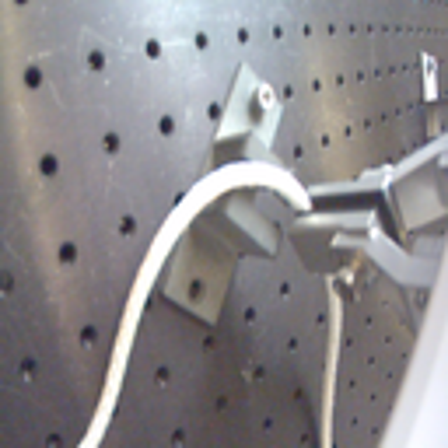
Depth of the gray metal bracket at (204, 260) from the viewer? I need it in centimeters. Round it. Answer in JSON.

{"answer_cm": 15}

